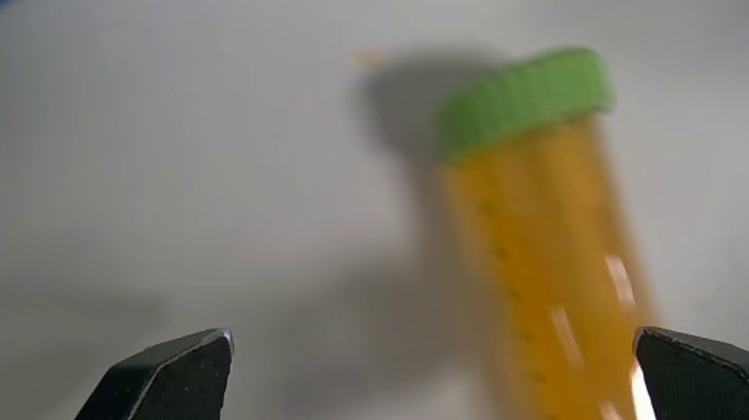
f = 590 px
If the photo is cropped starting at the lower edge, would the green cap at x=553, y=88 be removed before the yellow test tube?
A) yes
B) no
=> B) no
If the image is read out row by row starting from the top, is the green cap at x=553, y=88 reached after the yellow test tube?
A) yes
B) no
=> B) no
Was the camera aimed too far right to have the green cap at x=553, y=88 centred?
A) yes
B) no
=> B) no
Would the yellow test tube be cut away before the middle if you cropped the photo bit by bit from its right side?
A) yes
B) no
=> A) yes
